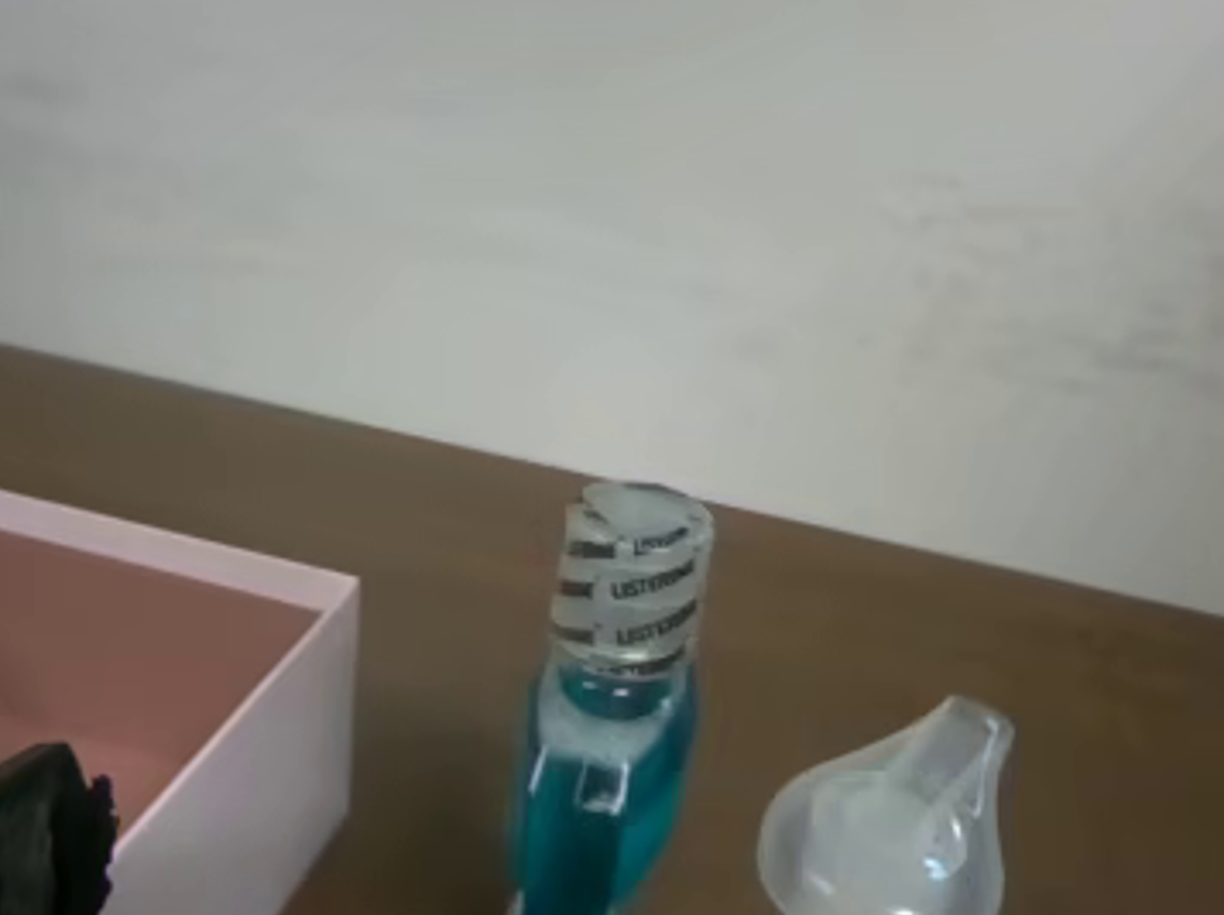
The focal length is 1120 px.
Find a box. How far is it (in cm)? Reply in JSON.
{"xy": [125, 639], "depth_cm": 37.3}
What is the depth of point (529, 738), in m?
0.23
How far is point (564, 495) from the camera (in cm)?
64.5
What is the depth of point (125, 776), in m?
0.38
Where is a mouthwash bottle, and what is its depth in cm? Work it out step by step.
Location: (612, 721)
Edges: (526, 743), (685, 770)
Size in pixels = √((685 − 526)² + (770 − 743)²) = 161 px
Physical size ≈ 3.5 cm
Depth = focal length × physical size ÷ size in pixels = 1120 × 3.5 ÷ 161 = 24.3 cm
